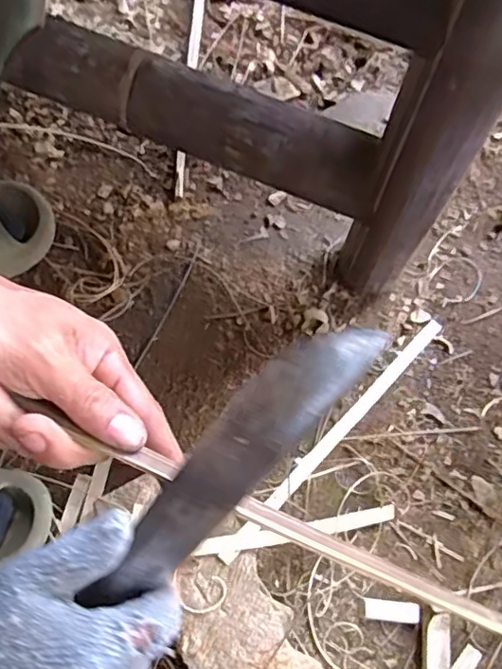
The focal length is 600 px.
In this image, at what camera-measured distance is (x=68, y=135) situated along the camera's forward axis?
0.736 meters

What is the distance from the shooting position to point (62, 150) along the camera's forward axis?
729 mm

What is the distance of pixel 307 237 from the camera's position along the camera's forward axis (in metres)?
0.699

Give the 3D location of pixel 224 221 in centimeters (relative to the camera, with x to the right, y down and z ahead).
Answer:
(-3.3, -11.4, 69.8)

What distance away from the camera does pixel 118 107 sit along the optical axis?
0.585 metres

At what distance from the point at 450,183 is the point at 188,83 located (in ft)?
0.776

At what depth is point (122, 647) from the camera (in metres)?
0.263

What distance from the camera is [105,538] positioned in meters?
0.271

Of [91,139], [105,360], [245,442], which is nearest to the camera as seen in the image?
[245,442]

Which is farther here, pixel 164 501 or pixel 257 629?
pixel 257 629

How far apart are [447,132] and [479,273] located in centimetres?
29.8

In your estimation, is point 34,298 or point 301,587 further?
point 301,587

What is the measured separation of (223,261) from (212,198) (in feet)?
0.261

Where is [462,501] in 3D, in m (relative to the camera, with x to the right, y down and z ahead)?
(0.209, 0.171, 0.594)

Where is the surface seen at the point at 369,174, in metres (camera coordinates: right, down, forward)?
(0.093, -0.121, 0.535)

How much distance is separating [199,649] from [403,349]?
37.4 cm

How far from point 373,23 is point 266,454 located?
0.292 metres

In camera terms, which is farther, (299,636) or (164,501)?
(299,636)

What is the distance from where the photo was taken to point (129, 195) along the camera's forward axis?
0.710 metres

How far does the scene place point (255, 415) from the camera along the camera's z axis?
25.8 cm

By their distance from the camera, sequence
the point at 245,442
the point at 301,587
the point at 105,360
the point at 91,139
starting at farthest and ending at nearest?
the point at 91,139 > the point at 301,587 > the point at 105,360 > the point at 245,442

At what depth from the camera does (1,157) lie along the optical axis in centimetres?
71.6

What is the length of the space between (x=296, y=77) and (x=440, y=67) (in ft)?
1.282
